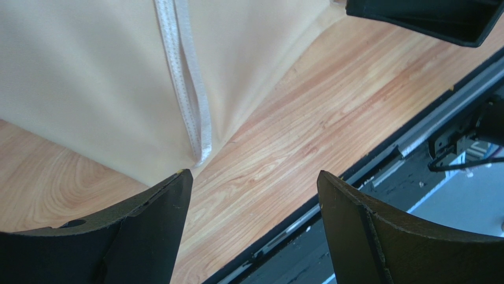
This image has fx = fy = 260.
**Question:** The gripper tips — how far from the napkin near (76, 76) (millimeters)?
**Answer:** 131 millimeters

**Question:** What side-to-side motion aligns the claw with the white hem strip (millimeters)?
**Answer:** Left: 50 millimeters

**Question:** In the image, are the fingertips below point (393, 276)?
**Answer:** No

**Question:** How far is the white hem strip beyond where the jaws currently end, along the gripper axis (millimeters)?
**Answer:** 73 millimeters

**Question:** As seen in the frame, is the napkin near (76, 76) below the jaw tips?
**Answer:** No

